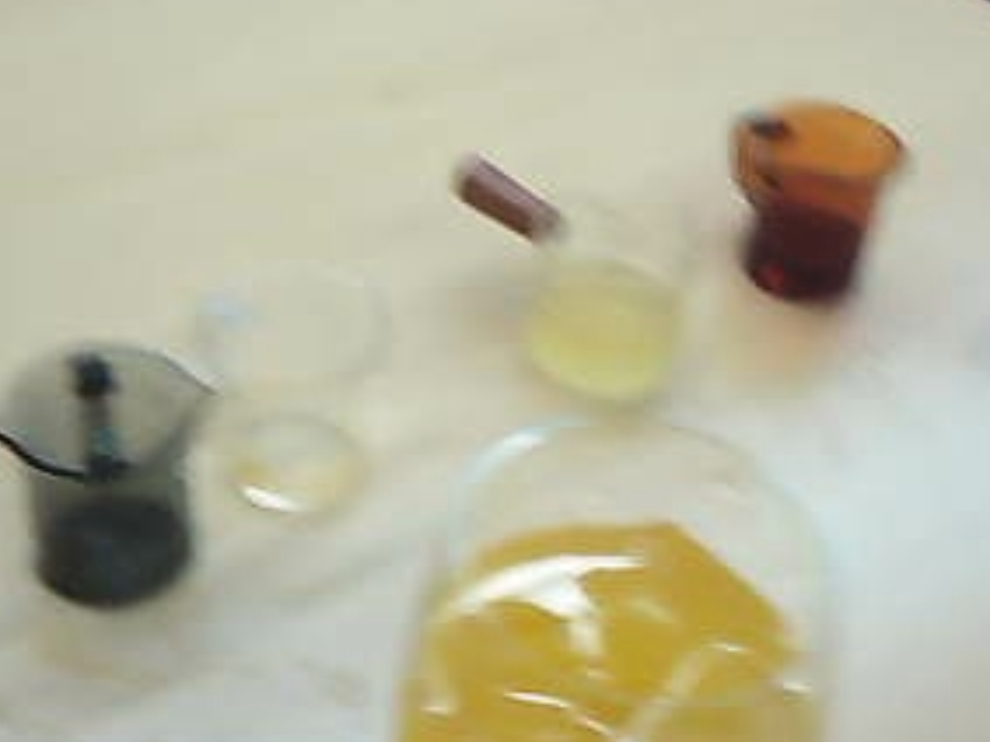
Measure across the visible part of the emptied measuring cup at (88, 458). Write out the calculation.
True size ≈ 8.0 cm
Endpoints: (73, 599), (101, 345)
Size in the image = √((101 - 73)² + (599 - 345)²) = 256 px
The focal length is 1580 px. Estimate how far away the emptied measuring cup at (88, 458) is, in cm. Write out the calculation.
Depth = focal length × true size / size in the image = 1580 × 8.0 / 256 = 49.4 cm
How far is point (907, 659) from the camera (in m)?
0.510
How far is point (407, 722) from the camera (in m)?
0.284
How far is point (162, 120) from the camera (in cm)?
71.1
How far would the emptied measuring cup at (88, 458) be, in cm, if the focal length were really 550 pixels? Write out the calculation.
Depth = focal length × true size / size in the image = 550 × 8.0 / 256 = 17.2 cm
